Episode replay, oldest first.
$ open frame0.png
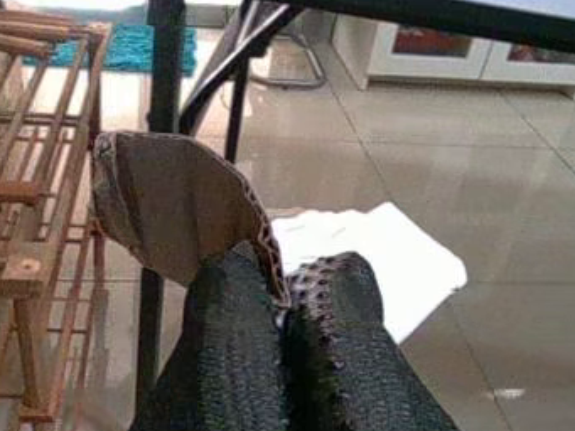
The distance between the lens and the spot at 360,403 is 6.2 centimetres.
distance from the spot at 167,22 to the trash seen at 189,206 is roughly 48.5 centimetres
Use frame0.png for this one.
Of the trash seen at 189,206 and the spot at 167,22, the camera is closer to the trash seen at 189,206.
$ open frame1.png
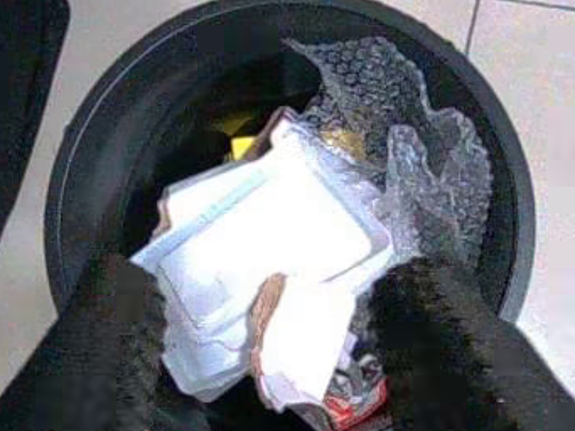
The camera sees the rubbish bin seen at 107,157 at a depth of 39.9 centimetres.
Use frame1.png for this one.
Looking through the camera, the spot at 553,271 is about 57.2 centimetres away.
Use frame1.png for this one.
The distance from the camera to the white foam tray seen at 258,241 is 39.7 centimetres.
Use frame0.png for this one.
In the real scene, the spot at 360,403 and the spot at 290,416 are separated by 0.7 centimetres, point to point.
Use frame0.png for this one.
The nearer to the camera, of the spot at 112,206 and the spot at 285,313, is the spot at 285,313.
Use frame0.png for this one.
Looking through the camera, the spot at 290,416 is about 6.4 centimetres away.
